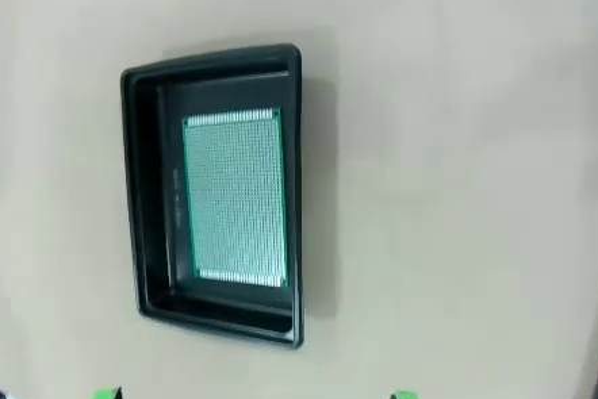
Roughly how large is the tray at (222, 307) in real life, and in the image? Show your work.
Real span ≈ 18.7 cm
Opposite edges: (211, 53), (213, 332)
Span in the image = √((213 - 211)² + (332 - 53)²) = 279 px
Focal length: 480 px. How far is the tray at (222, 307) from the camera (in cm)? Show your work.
Depth = focal length × real span / span in the image = 480 × 18.7 / 279 = 32.2 cm
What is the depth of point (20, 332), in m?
0.545
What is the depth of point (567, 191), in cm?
22.2
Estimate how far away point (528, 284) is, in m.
0.246
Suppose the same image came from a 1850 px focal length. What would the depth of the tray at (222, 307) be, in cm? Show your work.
Depth = focal length × real span / span in the image = 1850 × 18.7 / 279 = 124.0 cm
